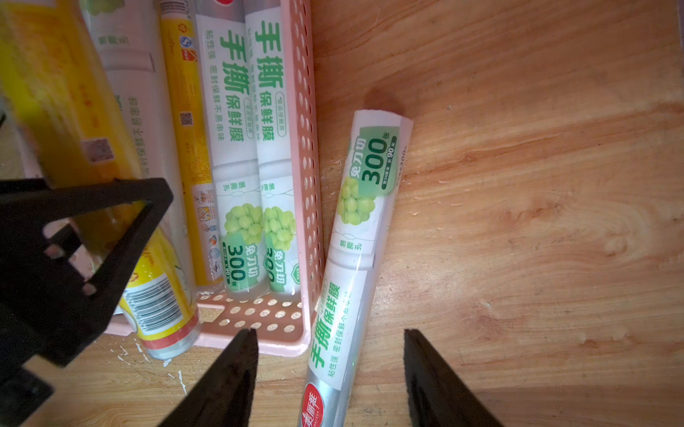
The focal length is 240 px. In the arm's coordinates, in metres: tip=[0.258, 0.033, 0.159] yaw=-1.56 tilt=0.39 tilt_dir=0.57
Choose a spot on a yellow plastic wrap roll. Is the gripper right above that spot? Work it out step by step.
Yellow plastic wrap roll: pixel (58, 96)
Where the gripper would land: (363, 258)
Offset right in the picture ≈ -0.142 m
Offset up in the picture ≈ 0.097 m
Picture right, in the arm's axes = (cos(yaw), sin(yaw)) = (cos(-1.56), sin(-1.56)) = (0.011, -1.000)
Picture up, in the arm's axes = (-sin(yaw), cos(yaw)) = (1.000, 0.011)
Move = offset right × picture right + offset up × picture up = -0.142 × (0.011, -1.000) + 0.097 × (1.000, 0.011) = (0.095, 0.143) m
Goal = tip + move = (0.258, 0.033) + (0.095, 0.143) = (0.353, 0.176) m
Length of the move = √(0.095² + 0.143²) = 0.172 m
Lined up (within 0.02 m)? 0.172 ≥ 0.02, so no
